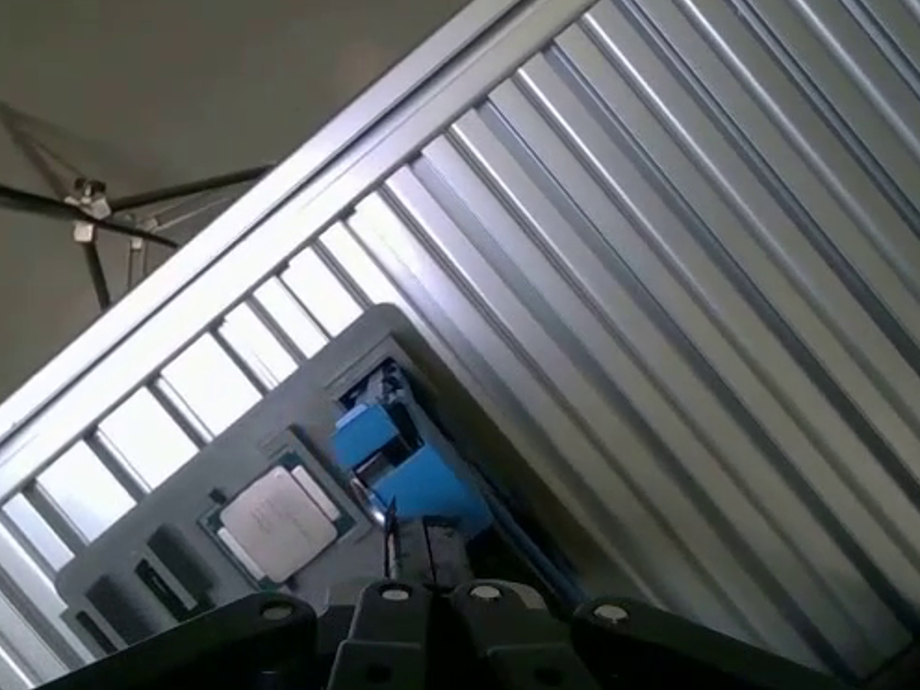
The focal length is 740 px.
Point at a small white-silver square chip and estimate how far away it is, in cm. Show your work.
Pixel: (271, 518)
Edges: (251, 484), (314, 559)
Span in the image = √((314 − 251)² + (559 − 484)²) = 98 px
Real span ≈ 4.5 cm
Distance = focal length × real span ÷ span in the image = 740 × 4.5 ÷ 98 = 34.0 cm
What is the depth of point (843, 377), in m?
0.347
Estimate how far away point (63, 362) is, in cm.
35.0
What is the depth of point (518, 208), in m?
0.352
